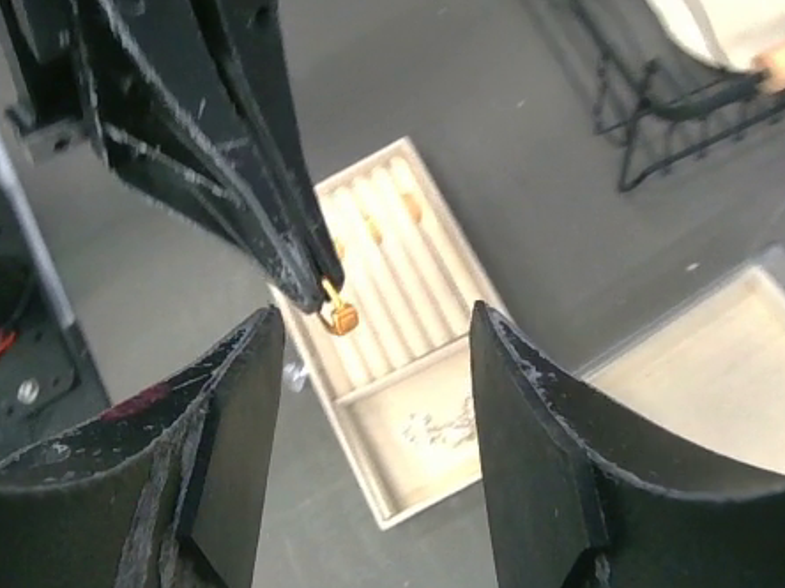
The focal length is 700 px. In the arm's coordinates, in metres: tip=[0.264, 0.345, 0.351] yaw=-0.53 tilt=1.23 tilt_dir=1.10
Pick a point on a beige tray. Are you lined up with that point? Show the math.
Beige tray: at (391, 380)
Going straight down, the gripper lands at: (461, 429)
Offset right in the picture ≈ -0.045 m
Offset up in the picture ≈ 0.031 m
Picture right, in the arm's axes = (cos(yaw), sin(yaw)) = (cos(-0.53), sin(-0.53)) = (0.863, -0.506)
Picture up, in the arm's axes = (-sin(yaw), cos(yaw)) = (0.506, 0.863)
Move = offset right × picture right + offset up × picture up = -0.045 × (0.863, -0.506) + 0.031 × (0.506, 0.863) = (-0.023, 0.050) m
Goal = tip + move = (0.264, 0.345) + (-0.023, 0.050) = (0.241, 0.395) m
Distance to move = √((-0.023)² + 0.050²) = 0.055 m
Lined up (within 0.02 m)? 0.055 ≥ 0.02, so no
